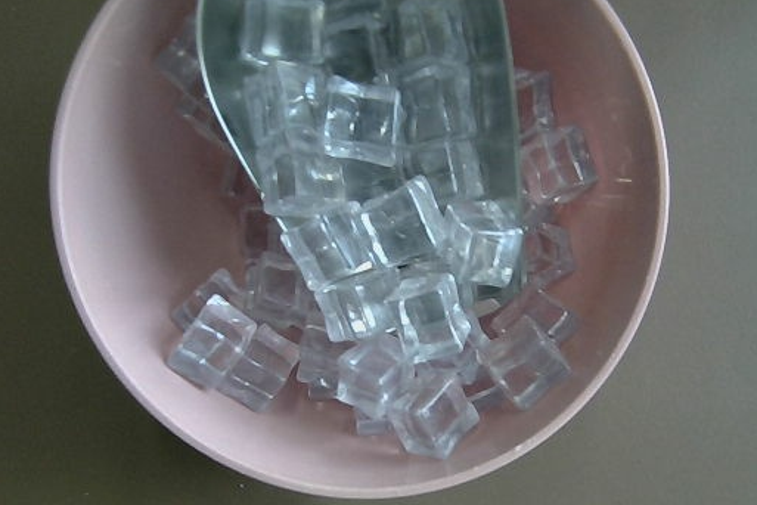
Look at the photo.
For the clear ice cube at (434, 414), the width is 0.030m.
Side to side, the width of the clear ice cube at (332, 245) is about 0.026m.
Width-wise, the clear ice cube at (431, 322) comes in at 0.023m.
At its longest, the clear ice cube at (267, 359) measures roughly 0.029m.
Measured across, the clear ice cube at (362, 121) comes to 0.025m.
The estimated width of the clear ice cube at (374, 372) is 0.024m.
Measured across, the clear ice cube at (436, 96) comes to 0.023m.
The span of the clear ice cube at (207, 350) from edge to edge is 0.020m.
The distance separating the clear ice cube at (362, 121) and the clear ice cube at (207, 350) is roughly 0.098m.
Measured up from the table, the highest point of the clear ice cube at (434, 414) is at 0.078m.
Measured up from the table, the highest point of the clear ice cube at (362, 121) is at 0.089m.
